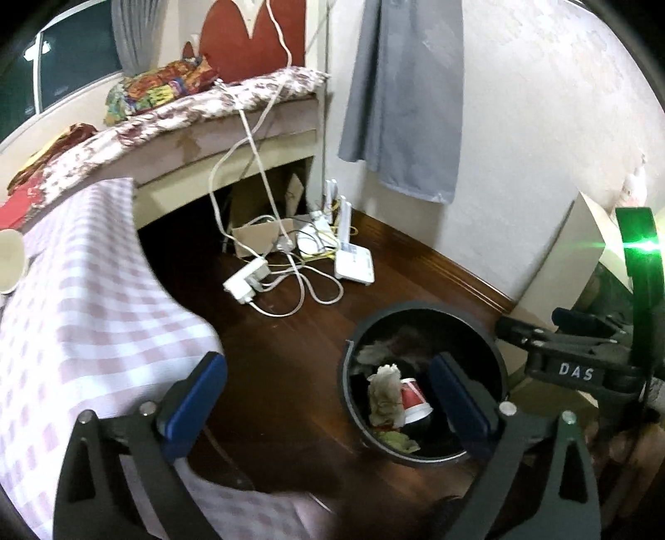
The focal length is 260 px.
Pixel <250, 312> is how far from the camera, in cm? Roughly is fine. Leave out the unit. 66
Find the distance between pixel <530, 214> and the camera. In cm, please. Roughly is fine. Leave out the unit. 45
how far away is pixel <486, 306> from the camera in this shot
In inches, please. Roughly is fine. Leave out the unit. 26
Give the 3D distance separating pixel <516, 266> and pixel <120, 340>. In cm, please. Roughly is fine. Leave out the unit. 78
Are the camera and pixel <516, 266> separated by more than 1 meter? No.
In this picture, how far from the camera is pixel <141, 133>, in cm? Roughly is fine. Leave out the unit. 36
